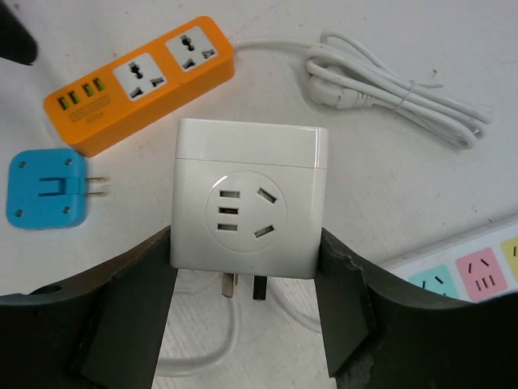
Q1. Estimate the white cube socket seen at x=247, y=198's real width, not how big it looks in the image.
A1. approximately 5.7 cm

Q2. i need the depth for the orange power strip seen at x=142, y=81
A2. approximately 25.9 cm

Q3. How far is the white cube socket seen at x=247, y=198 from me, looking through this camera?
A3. approximately 11.7 cm

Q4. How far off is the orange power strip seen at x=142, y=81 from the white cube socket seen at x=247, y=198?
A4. approximately 19.5 cm

